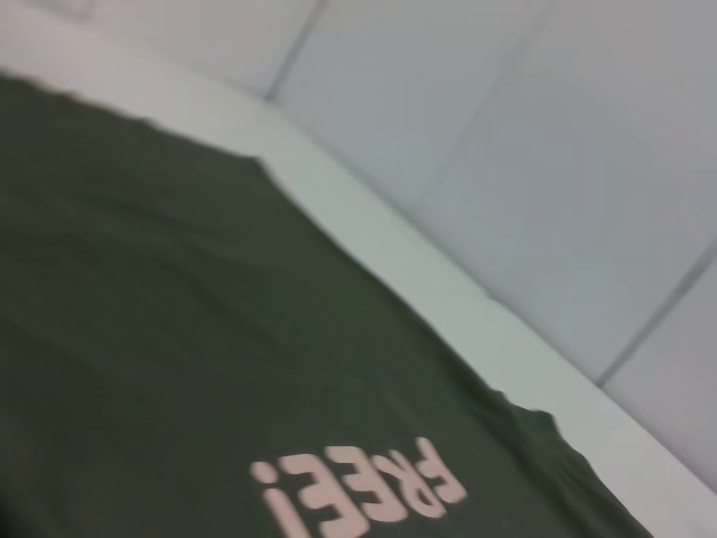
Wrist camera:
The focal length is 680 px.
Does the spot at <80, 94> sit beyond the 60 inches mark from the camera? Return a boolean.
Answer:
false
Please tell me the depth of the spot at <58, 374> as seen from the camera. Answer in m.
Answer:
approximately 0.317 metres
